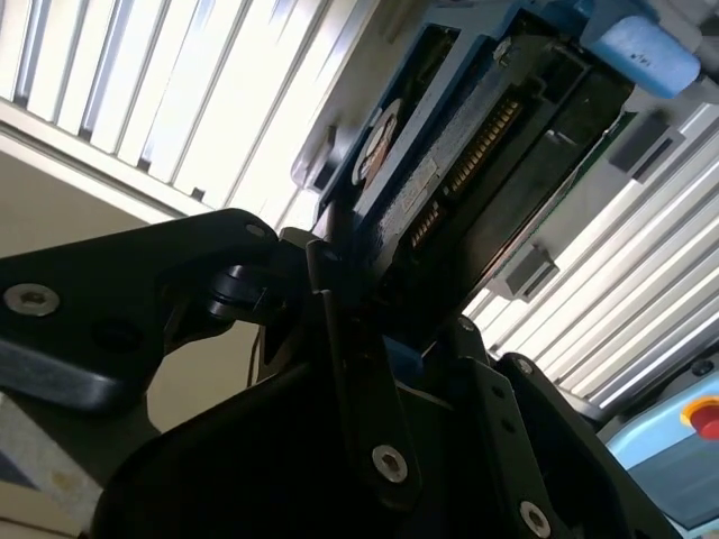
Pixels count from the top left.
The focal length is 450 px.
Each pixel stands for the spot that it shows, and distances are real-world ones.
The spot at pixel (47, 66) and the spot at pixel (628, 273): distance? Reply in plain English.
Roughly 43.7cm in a straight line.
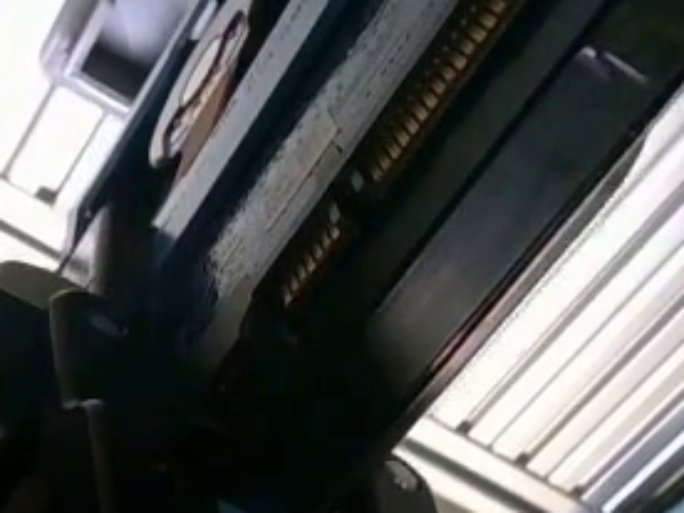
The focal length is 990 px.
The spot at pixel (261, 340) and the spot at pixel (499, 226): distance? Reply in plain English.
Roughly 3.1cm in a straight line.
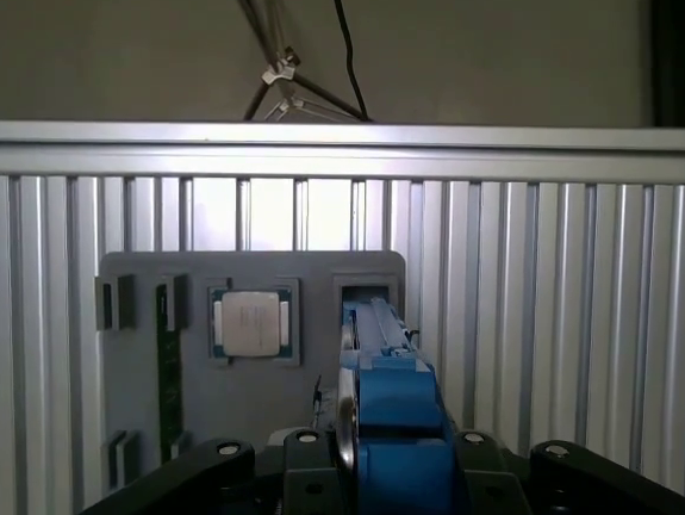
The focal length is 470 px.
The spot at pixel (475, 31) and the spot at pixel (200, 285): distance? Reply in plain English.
Roughly 106.0cm in a straight line.
